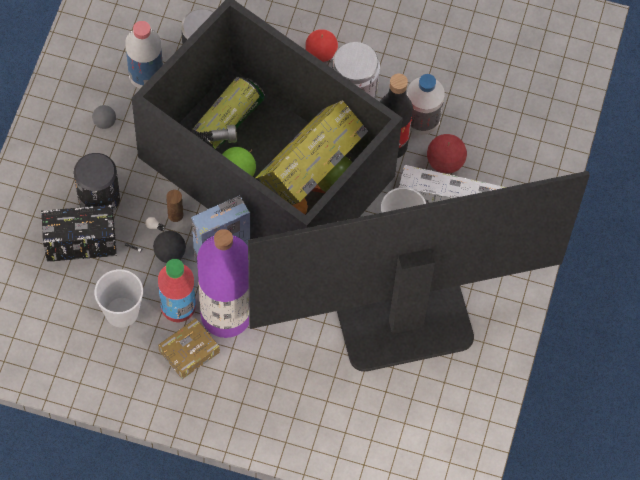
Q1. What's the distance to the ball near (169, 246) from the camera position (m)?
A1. 3.65

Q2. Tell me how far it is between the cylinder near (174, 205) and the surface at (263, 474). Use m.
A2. 0.50

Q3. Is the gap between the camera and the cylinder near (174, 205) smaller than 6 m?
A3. Yes

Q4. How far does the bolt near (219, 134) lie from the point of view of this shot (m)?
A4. 3.67

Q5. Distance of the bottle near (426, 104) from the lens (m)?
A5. 3.72

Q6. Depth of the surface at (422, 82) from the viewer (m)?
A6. 3.70

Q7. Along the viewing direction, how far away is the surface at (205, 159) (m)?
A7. 3.57

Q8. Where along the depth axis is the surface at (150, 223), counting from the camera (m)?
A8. 3.70

